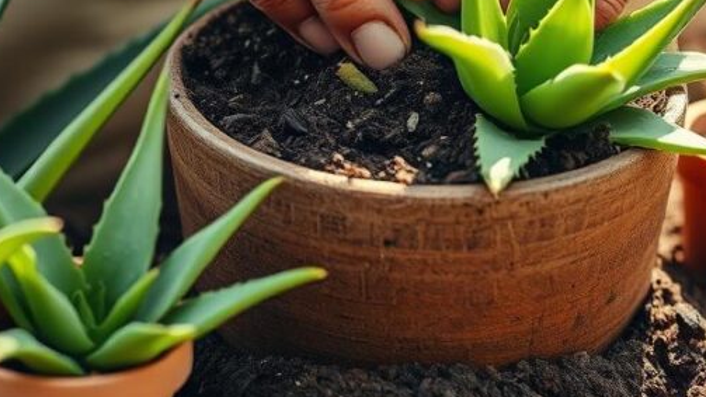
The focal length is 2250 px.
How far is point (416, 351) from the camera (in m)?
1.011
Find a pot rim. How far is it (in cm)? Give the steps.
Position in the image: (374, 185)
Edges: (171, 111), (637, 163)
Span in pixels = √((637 - 171)² + (163 - 111)²) = 469 px
Real span ≈ 20.6 cm
Depth = focal length · real span / span in pixels = 2250 · 20.6 / 469 = 98.8 cm
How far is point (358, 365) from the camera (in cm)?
101.9
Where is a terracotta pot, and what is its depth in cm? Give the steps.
Position in the image: (425, 251)
Edges: (184, 225), (650, 272)
Span in pixels = √((650 - 184)² + (272 - 225)²) = 468 px
Real span ≈ 20.7 cm
Depth = focal length · real span / span in pixels = 2250 · 20.7 / 468 = 99.5 cm
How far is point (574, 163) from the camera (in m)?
1.011
